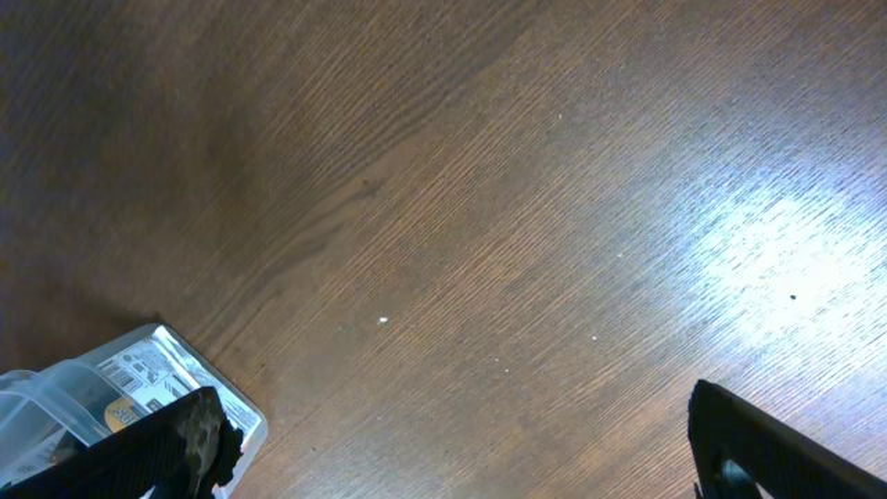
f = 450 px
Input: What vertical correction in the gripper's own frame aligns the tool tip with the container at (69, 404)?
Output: 8.6 cm down
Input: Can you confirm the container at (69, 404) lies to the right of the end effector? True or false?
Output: False
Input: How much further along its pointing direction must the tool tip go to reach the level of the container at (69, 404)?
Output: 9.1 cm
